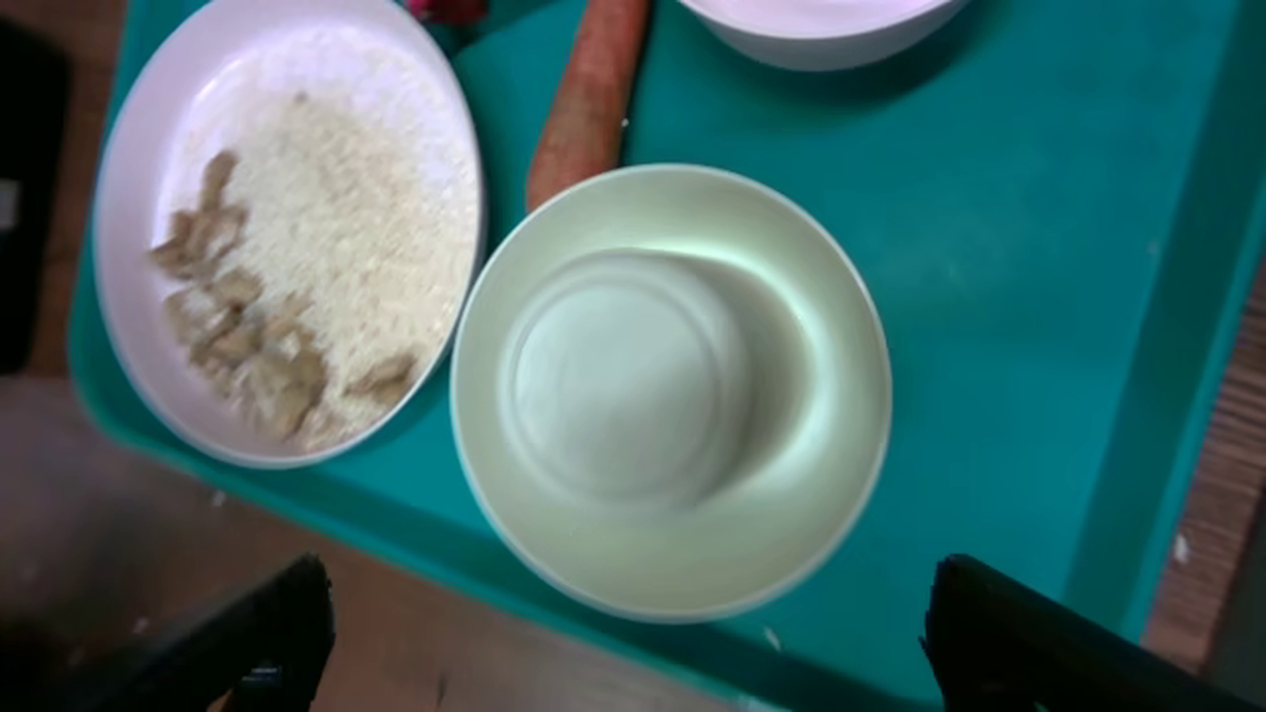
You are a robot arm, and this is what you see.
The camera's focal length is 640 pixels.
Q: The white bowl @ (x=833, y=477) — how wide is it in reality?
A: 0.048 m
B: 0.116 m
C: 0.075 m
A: B
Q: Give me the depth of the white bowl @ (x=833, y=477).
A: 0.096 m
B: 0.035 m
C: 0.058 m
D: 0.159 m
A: D
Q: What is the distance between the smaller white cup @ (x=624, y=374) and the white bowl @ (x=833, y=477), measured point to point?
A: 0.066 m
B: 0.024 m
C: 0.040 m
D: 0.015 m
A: A
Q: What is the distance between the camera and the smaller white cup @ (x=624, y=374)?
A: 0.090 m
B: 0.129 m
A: B
